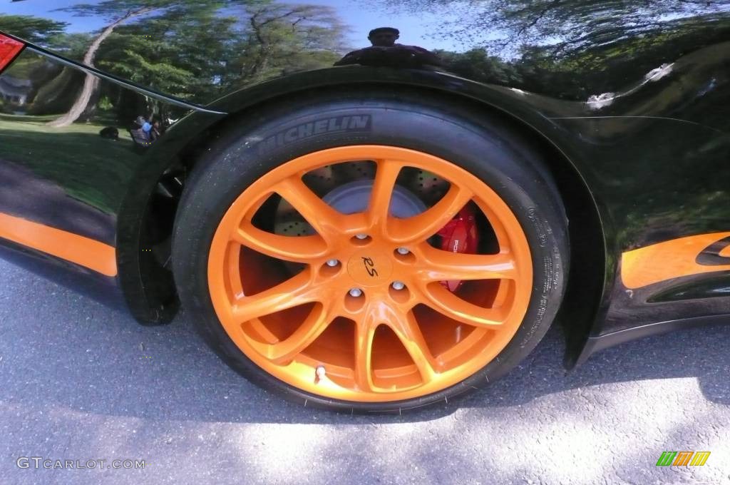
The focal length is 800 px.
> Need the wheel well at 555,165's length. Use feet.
2.5
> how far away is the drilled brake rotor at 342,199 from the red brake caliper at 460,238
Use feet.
0.8
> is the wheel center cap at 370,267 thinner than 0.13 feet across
No.
